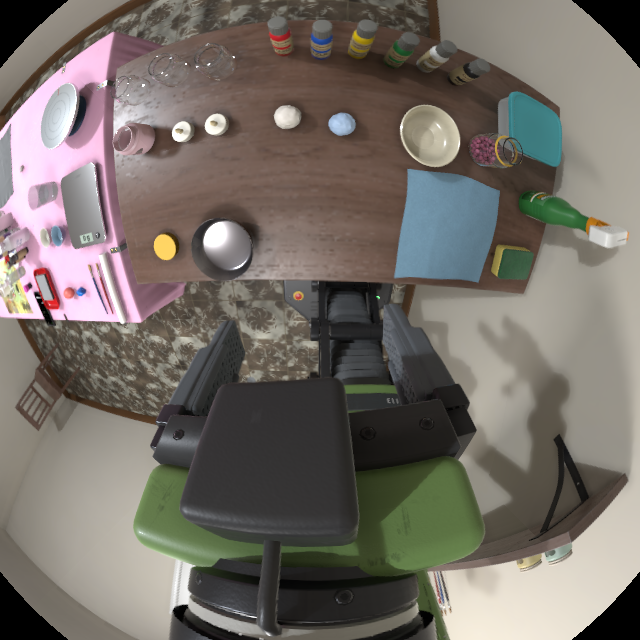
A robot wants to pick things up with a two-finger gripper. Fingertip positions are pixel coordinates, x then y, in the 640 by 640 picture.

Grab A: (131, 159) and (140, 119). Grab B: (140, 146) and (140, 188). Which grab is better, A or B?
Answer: A

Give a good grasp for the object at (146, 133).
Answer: [[137, 161], [143, 116]]

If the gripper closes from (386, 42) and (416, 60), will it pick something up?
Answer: Yes

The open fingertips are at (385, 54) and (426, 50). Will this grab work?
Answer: Yes

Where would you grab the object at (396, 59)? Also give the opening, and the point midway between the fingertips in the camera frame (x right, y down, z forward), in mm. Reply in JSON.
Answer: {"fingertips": [[388, 38], [418, 57]], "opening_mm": 47, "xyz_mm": [111, -362, 165]}

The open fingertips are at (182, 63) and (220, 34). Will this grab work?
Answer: No

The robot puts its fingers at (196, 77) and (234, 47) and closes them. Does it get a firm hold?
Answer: Yes

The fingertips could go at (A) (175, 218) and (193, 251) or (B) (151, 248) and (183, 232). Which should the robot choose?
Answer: B

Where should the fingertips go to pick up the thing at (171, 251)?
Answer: [[159, 229], [177, 261]]

